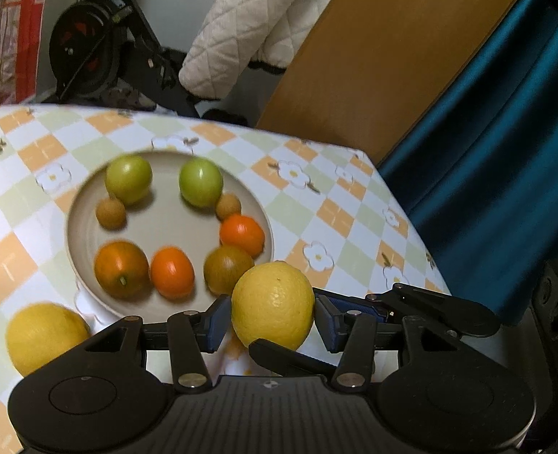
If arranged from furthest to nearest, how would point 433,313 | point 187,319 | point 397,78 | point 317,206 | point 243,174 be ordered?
point 397,78 > point 317,206 > point 243,174 > point 433,313 > point 187,319

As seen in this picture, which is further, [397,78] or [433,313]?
[397,78]

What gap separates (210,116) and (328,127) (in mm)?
724

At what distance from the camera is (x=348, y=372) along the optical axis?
60mm

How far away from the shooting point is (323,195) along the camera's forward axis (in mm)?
408

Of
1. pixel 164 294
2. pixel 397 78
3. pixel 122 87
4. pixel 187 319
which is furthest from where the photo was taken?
pixel 122 87

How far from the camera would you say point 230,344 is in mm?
212

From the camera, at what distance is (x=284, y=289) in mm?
149

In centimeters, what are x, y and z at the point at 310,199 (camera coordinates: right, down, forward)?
(4.5, -3.9, 38.6)

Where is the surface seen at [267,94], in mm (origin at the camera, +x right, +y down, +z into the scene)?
(-48, -568, 1058)

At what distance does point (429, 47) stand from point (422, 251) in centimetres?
43.4

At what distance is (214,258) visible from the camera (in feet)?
0.692

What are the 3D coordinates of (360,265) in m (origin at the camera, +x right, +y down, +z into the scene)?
(0.111, 0.052, 0.350)

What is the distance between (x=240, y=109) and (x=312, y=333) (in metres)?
1.184

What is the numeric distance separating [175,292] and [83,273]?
0.077 m

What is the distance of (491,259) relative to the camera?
1.485 feet

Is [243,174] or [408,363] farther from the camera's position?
[243,174]

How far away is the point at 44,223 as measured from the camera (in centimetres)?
18.3

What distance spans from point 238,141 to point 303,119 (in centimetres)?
26.7

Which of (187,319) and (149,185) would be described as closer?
(187,319)

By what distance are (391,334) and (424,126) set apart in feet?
1.968

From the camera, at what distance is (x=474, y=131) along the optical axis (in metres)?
0.453

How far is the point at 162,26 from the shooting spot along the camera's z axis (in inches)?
35.64
